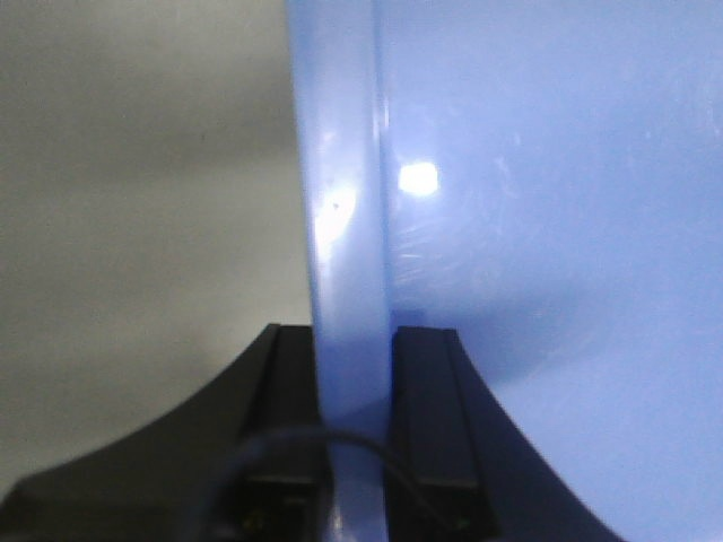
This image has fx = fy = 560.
Query: Looking at this photo, what's the depth of the surface at (x=385, y=408)?
Result: approximately 9.1 cm
Query: Depth estimate for the blue tray seen at (x=542, y=226), please.
Result: approximately 12.7 cm
Query: At what distance from the camera does the surface at (x=538, y=372) appear?
Result: approximately 13.6 cm
Query: What's the as-the-crow-flies distance from the surface at (x=391, y=247) to the blue tray seen at (x=542, y=226)?
Result: approximately 3.5 cm
Query: What distance is the surface at (x=341, y=140) from the camera at?
Result: approximately 8.7 cm
Query: What's the z-distance of the surface at (x=504, y=125) from the camera?
Result: approximately 12.0 cm
Query: Need to know the nearer one: the surface at (x=328, y=142) or the surface at (x=391, y=247).
Result: the surface at (x=328, y=142)
